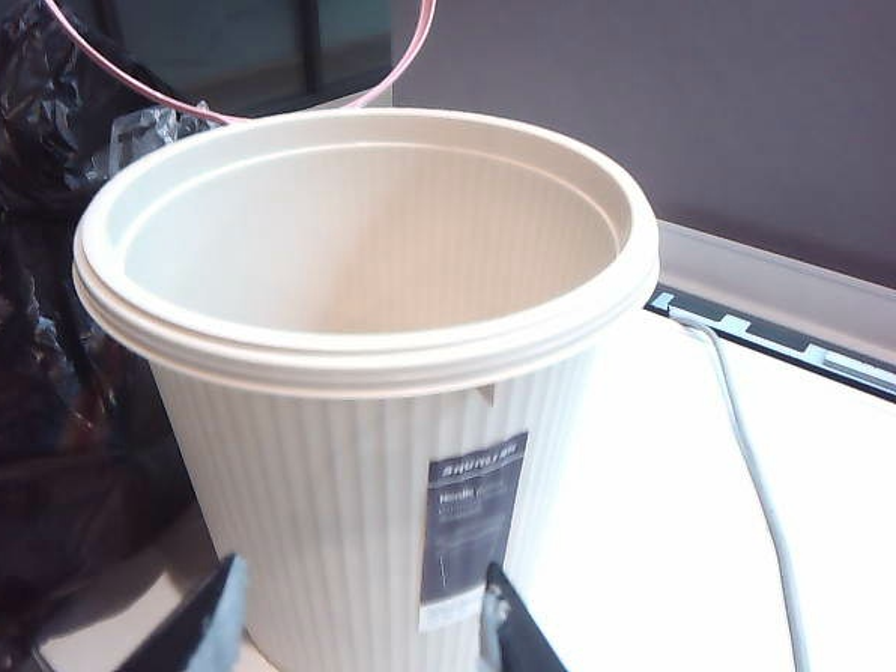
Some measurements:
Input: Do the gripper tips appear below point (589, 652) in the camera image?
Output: No.
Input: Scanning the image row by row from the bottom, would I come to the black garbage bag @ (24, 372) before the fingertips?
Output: No.
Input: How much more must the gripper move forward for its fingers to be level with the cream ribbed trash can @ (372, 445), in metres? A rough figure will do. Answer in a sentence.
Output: Projected onto the approach axis, the distance from the fingertips to the cream ribbed trash can @ (372, 445) comes to 0.12 m.
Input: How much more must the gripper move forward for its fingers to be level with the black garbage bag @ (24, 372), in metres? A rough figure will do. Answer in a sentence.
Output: Projected onto the approach axis, the distance from the fingertips to the black garbage bag @ (24, 372) comes to 0.22 m.
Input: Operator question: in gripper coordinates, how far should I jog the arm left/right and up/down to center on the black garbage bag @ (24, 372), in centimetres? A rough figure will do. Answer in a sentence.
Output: In gripper coordinates, pointing the fingers straight at the black garbage bag @ (24, 372) calls for a shift of 20 cm to the left and 13 cm down.
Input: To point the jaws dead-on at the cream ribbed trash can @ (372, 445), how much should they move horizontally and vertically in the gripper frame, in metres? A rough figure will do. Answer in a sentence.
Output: The sideways and vertical offset from the gripper's axis to the cream ribbed trash can @ (372, 445) is 0.01 m to the left and 0.08 m down.
